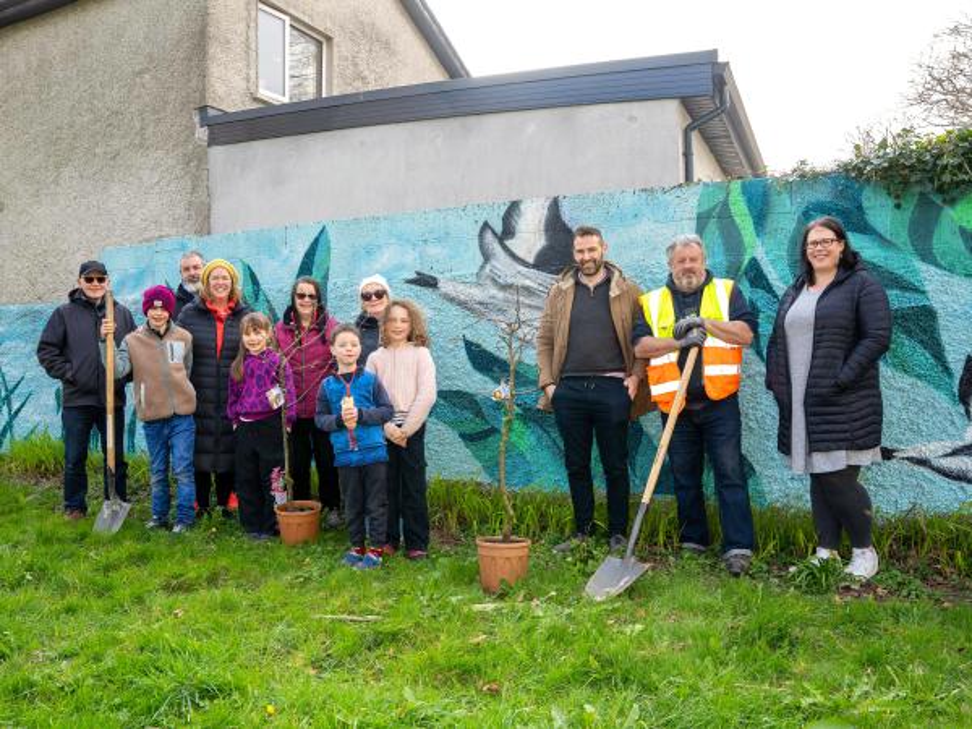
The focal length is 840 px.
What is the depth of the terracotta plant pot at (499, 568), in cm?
423.0
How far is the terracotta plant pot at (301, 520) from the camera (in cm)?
518.4
